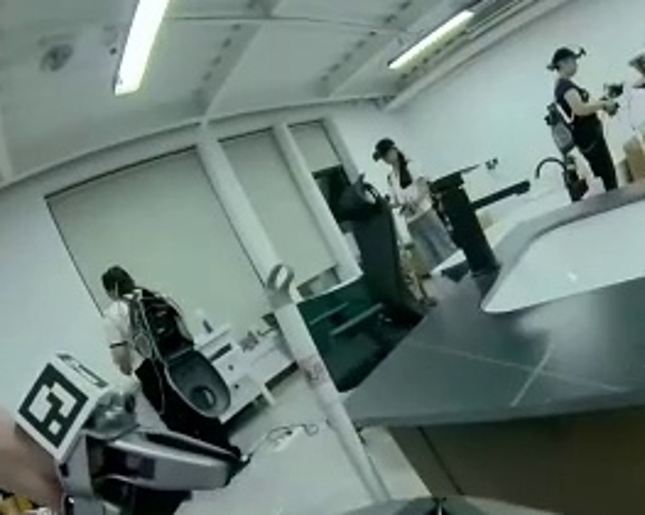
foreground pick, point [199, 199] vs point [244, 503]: Point [244, 503]
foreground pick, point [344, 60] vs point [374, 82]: Point [344, 60]
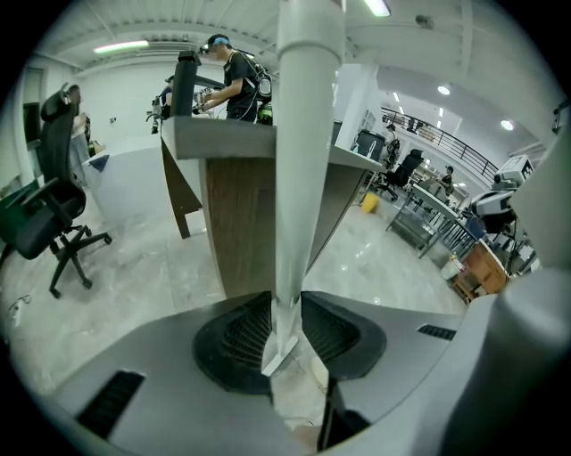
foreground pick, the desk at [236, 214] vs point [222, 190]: Point [222, 190]
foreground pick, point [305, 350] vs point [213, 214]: Point [213, 214]
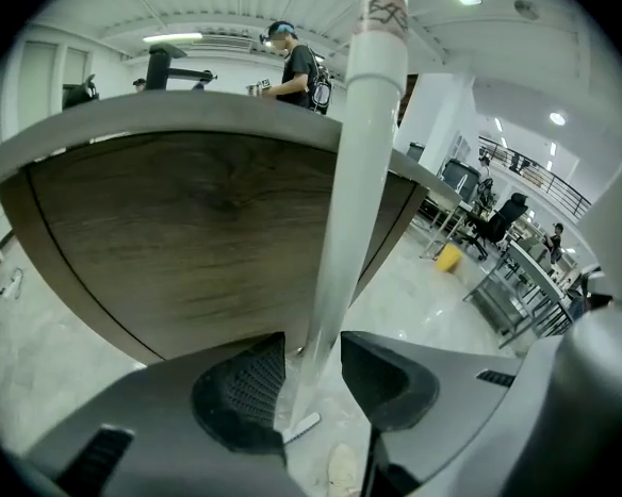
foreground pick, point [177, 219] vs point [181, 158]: Point [181, 158]
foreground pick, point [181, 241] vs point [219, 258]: Point [181, 241]
